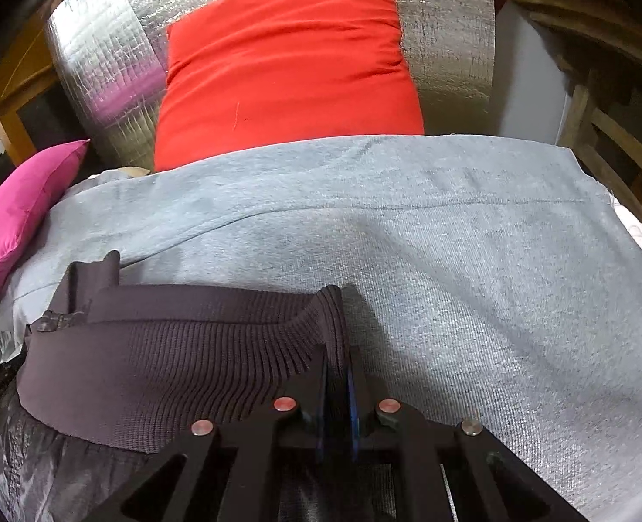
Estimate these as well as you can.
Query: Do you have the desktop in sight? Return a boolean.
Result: false
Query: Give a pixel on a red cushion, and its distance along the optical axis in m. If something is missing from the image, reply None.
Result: (286, 70), 0.28 m
